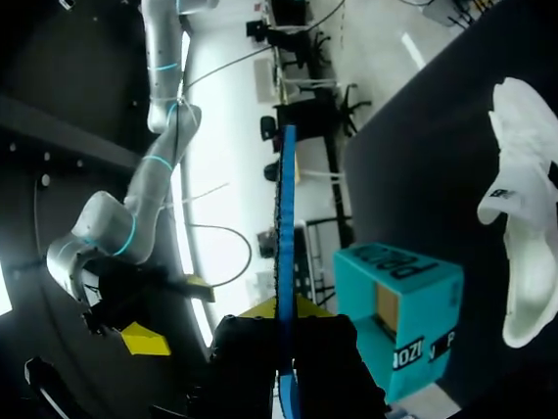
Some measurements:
### farther from camera: pixel column 419, row 127 or pixel column 315, row 203? Answer in a sentence.
Pixel column 315, row 203 is more distant.

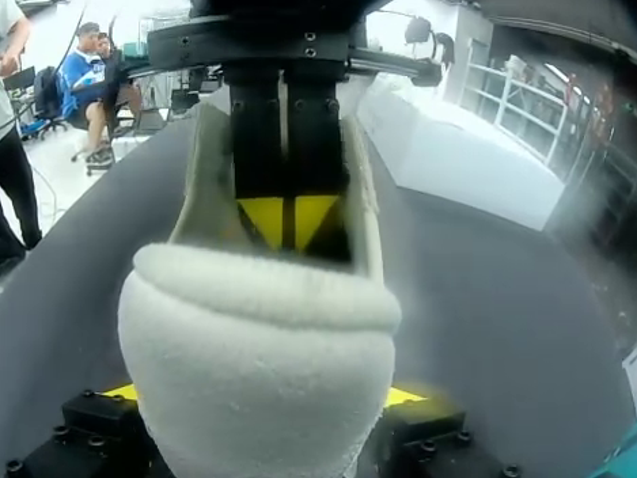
### farther from camera: pixel column 480, row 227 or pixel column 466, row 390? Answer in a sentence.
Pixel column 480, row 227 is more distant.

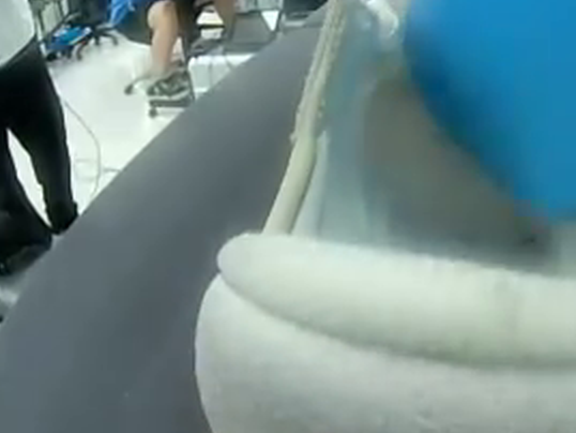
### farther from camera: pixel column 234, row 33 or pixel column 88, row 264? Answer in a sentence.
Pixel column 234, row 33 is more distant.

